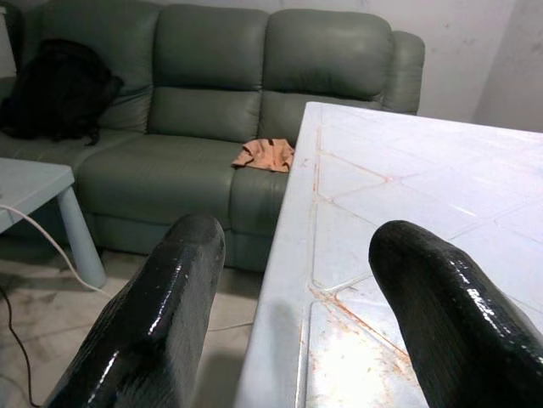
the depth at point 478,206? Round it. roughly 0.42 meters
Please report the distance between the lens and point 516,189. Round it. roughly 0.48 meters
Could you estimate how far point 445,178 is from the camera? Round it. roughly 0.49 meters
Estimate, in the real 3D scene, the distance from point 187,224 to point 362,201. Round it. roughly 0.33 meters
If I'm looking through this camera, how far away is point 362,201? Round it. roughly 0.40 meters
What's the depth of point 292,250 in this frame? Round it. roughly 0.31 meters
